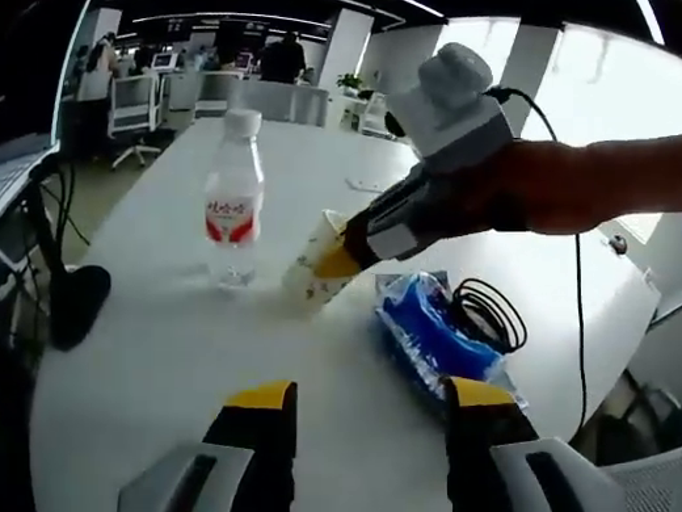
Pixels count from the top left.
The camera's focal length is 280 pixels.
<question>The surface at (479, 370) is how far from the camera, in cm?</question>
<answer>Approximately 20.9 centimetres.</answer>
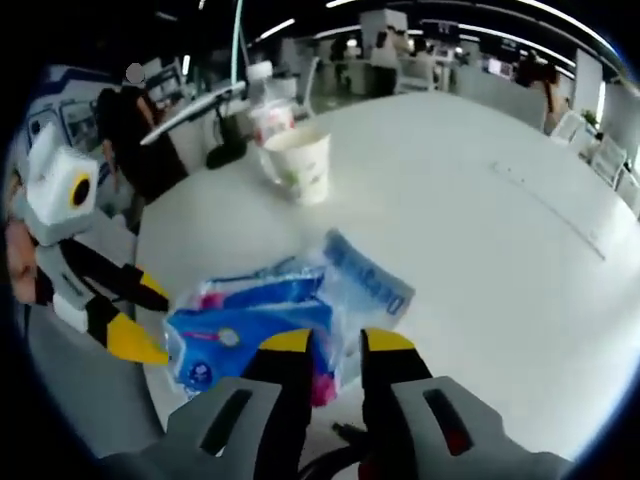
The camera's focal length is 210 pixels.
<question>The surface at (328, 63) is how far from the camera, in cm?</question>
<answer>Approximately 313.0 centimetres.</answer>
